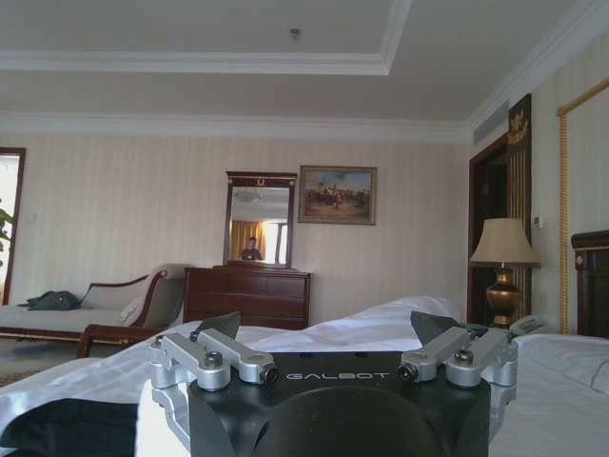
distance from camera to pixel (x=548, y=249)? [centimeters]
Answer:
About 229.9cm.
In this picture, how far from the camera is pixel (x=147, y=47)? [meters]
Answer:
It's 2.863m away.
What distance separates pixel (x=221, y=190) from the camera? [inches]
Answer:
It's about 151.8in away.
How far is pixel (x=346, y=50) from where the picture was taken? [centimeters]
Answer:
Depth: 281.0cm.
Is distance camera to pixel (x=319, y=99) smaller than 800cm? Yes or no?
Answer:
yes
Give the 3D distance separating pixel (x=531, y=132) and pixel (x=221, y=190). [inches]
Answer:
Estimated: 108.5in.
